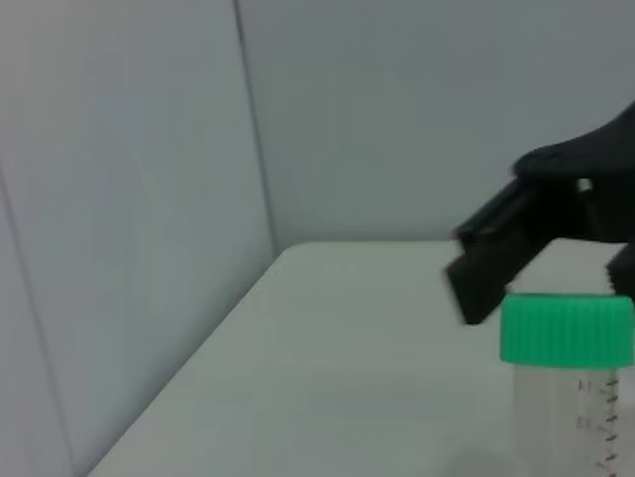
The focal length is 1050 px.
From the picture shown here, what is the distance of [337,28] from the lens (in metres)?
0.87

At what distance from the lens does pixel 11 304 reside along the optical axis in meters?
0.56

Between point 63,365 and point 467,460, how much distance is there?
9.39 inches

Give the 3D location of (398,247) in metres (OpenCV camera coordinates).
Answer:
(0.070, 0.008, 0.919)

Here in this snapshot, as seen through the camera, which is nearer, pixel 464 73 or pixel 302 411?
pixel 302 411

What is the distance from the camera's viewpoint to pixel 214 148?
82.7 cm

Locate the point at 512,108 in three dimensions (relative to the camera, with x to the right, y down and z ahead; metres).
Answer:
(0.157, -0.104, 0.862)

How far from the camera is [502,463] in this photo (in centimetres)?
58.5

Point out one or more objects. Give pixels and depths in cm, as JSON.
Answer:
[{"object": "pale wall", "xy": [65, 132], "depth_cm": 61.7}]

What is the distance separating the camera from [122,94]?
0.68 metres

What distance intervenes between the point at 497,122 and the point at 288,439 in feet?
1.18

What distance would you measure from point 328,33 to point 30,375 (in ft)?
1.37

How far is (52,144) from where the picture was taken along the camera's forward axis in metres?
0.60

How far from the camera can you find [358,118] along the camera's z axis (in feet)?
2.94

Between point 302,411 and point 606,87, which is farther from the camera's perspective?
point 606,87

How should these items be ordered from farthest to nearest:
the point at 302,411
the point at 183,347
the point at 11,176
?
the point at 183,347
the point at 302,411
the point at 11,176

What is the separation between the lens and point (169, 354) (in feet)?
2.43

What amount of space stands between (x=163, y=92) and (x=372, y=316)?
22.3cm
